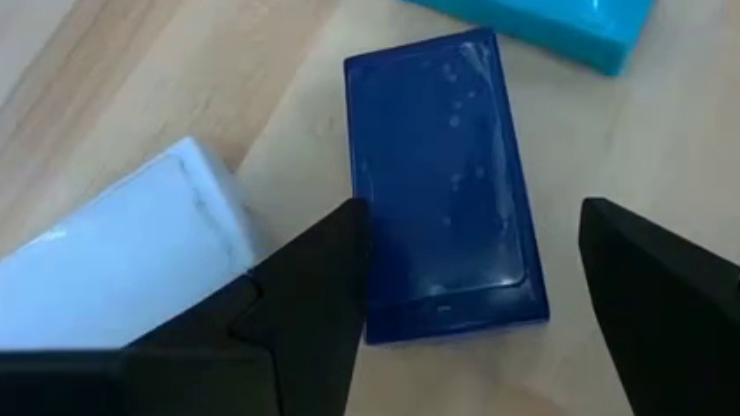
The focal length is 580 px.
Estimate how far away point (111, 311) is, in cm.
10.1
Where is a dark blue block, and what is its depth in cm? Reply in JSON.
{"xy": [455, 281], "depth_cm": 9.4}
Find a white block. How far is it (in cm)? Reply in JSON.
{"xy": [153, 244], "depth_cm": 10.4}
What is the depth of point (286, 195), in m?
0.120
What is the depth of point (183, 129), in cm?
12.9
